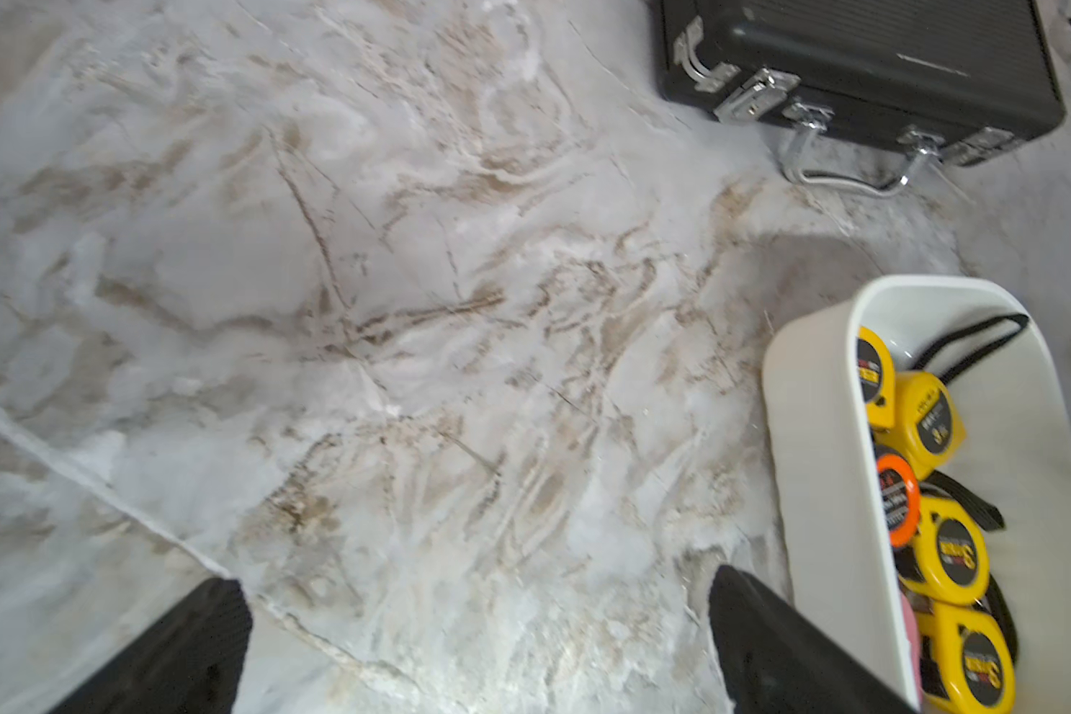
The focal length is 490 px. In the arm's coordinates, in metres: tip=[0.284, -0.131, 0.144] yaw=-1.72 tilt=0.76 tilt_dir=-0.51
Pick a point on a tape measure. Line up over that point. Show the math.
Tape measure: pixel (945, 563)
Spot straight below the gripper: (386, 515)
Error right in the image ≈ 0.317 m
Error up in the image ≈ -0.035 m
Image right, in the arm's axes = (cos(yaw), sin(yaw)) = (cos(-1.72), sin(-1.72)) = (-0.149, -0.989)
Image up, in the arm's axes = (-sin(yaw), cos(yaw)) = (0.989, -0.149)
Move = error right · image right + error up · image up = 0.317 · (-0.149, -0.989) + (-0.035) · (0.989, -0.149) = (-0.082, -0.308) m
New position = tip + move = (0.284, -0.131) + (-0.082, -0.308) = (0.202, -0.439) m
Length of the move = √((-0.082)² + (-0.308)²) = 0.319 m
Lined up before moving (within 0.02 m)? 0.319 ≥ 0.02, so no
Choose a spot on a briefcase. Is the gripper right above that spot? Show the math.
Briefcase: pixel (849, 16)
Spot straight below the gripper: (386, 515)
Error right in the image ≈ 0.249 m
Error up in the image ≈ 0.255 m
Image right, in the arm's axes = (cos(yaw), sin(yaw)) = (cos(-1.72), sin(-1.72)) = (-0.149, -0.989)
Image up, in the arm's axes = (-sin(yaw), cos(yaw)) = (0.989, -0.149)
Move = error right · image right + error up · image up = 0.249 · (-0.149, -0.989) + 0.255 · (0.989, -0.149) = (0.215, -0.284) m
New position = tip + move = (0.284, -0.131) + (0.215, -0.284) = (0.499, -0.415) m
Length of the move = √(0.215² + (-0.284)²) = 0.356 m
Lined up (within 0.02 m)? 0.356 ≥ 0.02, so no
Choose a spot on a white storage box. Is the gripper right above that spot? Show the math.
White storage box: pixel (1017, 454)
Spot straight below the gripper: (386, 515)
Error right in the image ≈ 0.380 m
Error up in the image ≈ 0.021 m
Image right, in the arm's axes = (cos(yaw), sin(yaw)) = (cos(-1.72), sin(-1.72)) = (-0.149, -0.989)
Image up, in the arm's axes = (-sin(yaw), cos(yaw)) = (0.989, -0.149)
Move = error right · image right + error up · image up = 0.380 · (-0.149, -0.989) + 0.021 · (0.989, -0.149) = (-0.036, -0.379) m
New position = tip + move = (0.284, -0.131) + (-0.036, -0.379) = (0.248, -0.510) m
Length of the move = √((-0.036)² + (-0.379)²) = 0.381 m
Lined up (within 0.02 m)? 0.381 ≥ 0.02, so no
